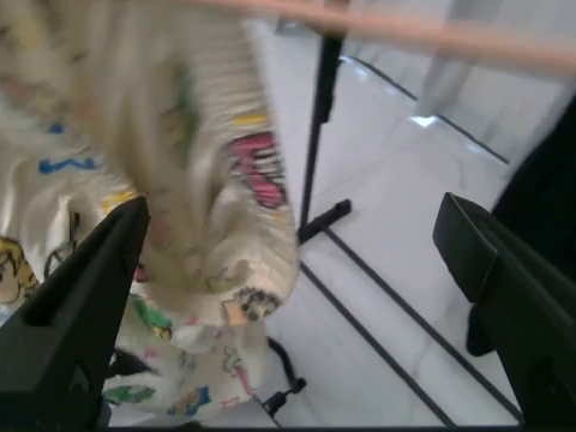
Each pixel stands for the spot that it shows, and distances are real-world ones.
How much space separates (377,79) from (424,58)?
0.25 meters

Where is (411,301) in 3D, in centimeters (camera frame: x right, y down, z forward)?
(34.2, 24.1, 110.5)

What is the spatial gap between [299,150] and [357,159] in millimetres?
211

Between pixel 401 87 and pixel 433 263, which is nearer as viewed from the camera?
pixel 433 263

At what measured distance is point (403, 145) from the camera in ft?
4.83

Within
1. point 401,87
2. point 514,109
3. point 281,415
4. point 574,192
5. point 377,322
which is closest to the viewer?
point 574,192

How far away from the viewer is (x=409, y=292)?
112.3 cm

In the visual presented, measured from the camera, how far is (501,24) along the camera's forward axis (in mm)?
1220

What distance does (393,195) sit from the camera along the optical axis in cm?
133.5

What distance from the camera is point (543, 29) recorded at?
114.4 centimetres

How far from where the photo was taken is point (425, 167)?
55.70 inches

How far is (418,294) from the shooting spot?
112.0 centimetres

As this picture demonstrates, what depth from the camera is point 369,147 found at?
146.4 centimetres

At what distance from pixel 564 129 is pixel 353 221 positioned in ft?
2.56

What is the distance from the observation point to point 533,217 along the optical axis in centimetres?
54.0

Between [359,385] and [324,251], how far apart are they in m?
0.39

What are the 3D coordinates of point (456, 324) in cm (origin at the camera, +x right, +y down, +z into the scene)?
(45.6, 29.5, 107.6)

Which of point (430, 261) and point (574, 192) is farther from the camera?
point (430, 261)

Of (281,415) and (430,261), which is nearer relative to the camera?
(281,415)

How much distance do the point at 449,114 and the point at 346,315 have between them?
93.5 centimetres

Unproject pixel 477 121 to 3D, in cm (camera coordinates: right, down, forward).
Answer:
(68.8, -34.4, 145.4)

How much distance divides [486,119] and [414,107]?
10.63 inches

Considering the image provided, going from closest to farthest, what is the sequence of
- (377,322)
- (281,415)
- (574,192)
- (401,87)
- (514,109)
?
(574,192) → (281,415) → (377,322) → (514,109) → (401,87)
